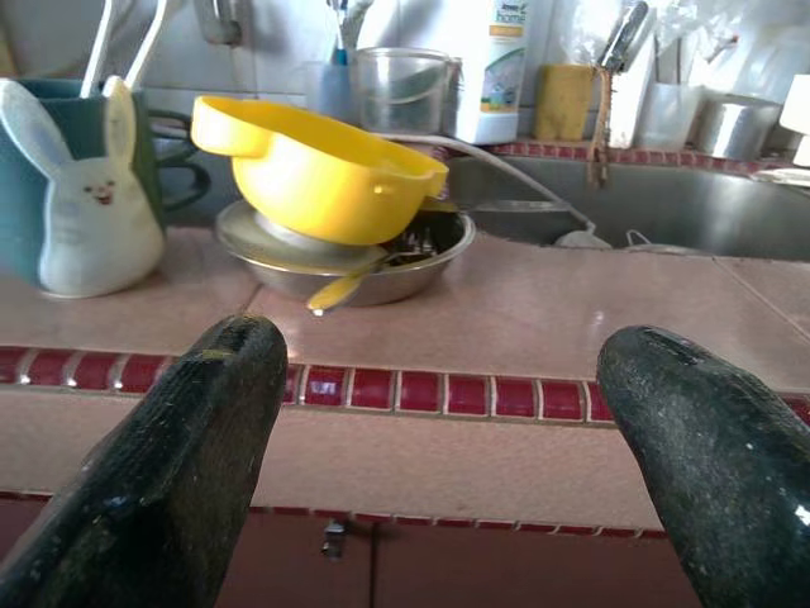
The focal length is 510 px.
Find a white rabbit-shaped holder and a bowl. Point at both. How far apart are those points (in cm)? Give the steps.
White rabbit-shaped holder: at (103, 246), depth ≈ 24.6 cm
Bowl: at (319, 176), depth ≈ 22.9 cm
Gap in the image plane ≈ 11.2 cm
Depth gap = 24.6 - 22.9 = 1.7 cm
Distance = √(gap in the image plane² + depth gap²) = √(11.2² + 1.7²) = 11.3 cm
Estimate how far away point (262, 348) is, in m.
0.088
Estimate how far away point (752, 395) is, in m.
0.068
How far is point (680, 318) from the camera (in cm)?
26.6
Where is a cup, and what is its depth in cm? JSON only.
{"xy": [77, 117], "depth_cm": 21.5}
